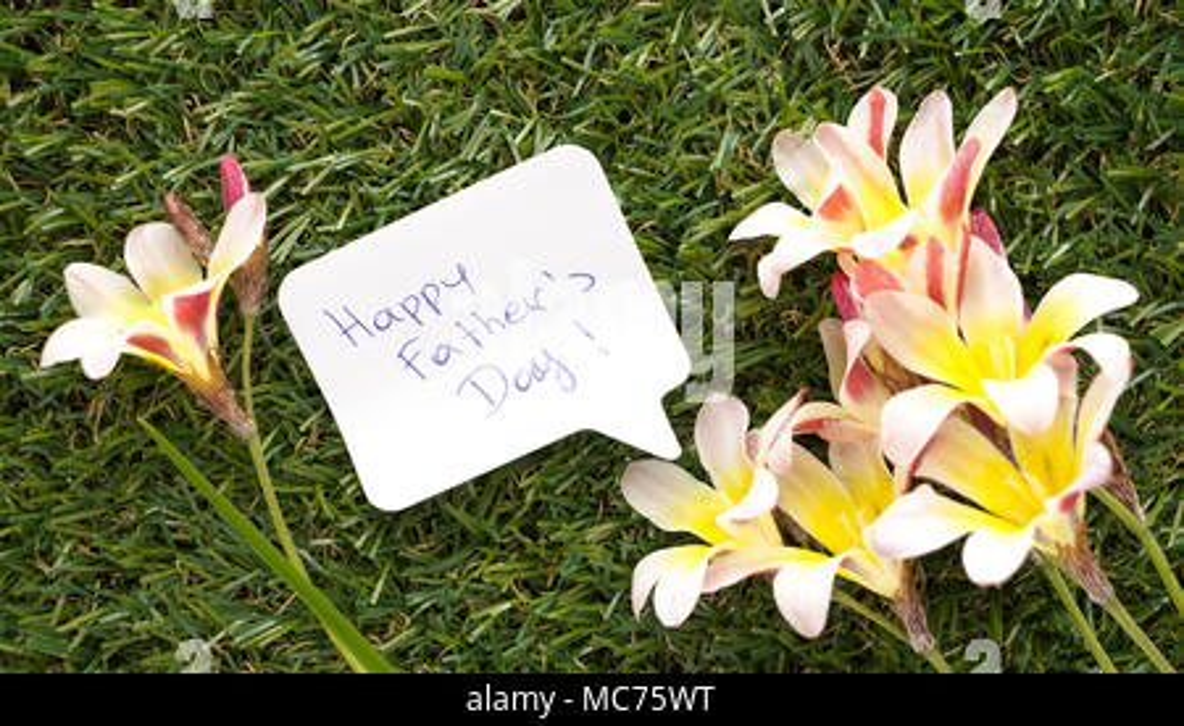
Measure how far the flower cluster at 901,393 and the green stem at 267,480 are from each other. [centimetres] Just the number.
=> 15.6
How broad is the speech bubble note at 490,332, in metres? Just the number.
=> 0.088
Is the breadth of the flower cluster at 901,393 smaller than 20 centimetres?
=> yes
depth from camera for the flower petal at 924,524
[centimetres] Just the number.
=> 41.2
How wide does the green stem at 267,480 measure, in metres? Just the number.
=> 0.003
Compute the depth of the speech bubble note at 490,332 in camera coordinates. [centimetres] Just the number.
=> 47.6
